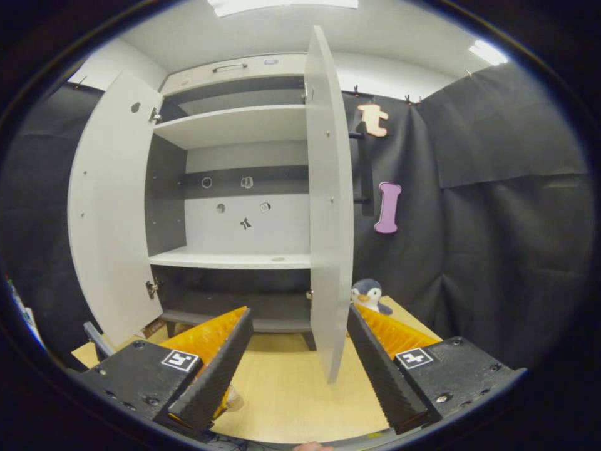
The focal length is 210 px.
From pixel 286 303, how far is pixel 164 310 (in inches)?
17.22

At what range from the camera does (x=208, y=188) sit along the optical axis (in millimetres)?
713

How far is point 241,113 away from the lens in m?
0.450

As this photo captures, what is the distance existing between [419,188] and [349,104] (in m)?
0.661

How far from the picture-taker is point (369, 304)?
0.627 metres

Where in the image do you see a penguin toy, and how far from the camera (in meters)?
[367, 295], 0.626 meters

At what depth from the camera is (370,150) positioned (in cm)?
93.6

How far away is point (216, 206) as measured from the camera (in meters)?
0.722

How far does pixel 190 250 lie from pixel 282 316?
1.383 feet

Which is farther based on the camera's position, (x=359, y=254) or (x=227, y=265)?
(x=359, y=254)

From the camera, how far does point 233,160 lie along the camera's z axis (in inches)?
27.68

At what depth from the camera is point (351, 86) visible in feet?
3.090

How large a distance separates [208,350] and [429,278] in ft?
4.083

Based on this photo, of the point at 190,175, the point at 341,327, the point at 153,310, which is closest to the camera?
the point at 341,327

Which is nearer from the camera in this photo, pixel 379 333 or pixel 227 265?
pixel 379 333

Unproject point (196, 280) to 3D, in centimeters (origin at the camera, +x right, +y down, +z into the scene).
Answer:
(-44.3, 26.6, 74.1)

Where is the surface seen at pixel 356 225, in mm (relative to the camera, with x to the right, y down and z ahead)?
(283, 1, 982)

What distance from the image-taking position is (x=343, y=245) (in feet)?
0.678
